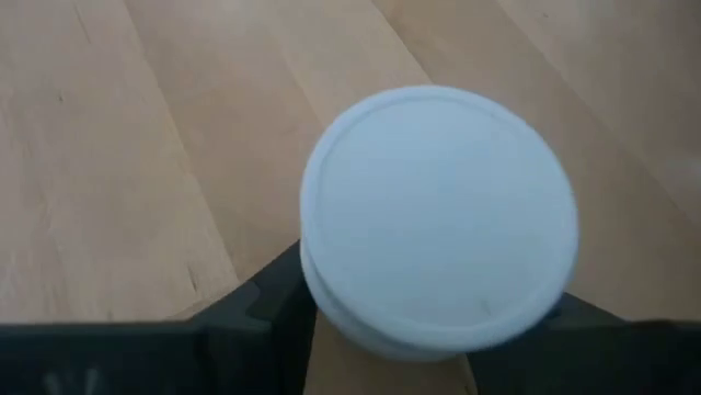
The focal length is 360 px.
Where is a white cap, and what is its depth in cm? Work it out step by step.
Position in the image: (439, 207)
Endpoints: (301, 218), (576, 218)
Span in the image = 576 - 301 = 275 px
Real span ≈ 4.6 cm
Depth = focal length · real span / span in the image = 360 · 4.6 / 275 = 6.0 cm
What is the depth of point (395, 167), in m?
0.061
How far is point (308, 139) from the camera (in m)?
0.128
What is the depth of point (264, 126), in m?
0.130
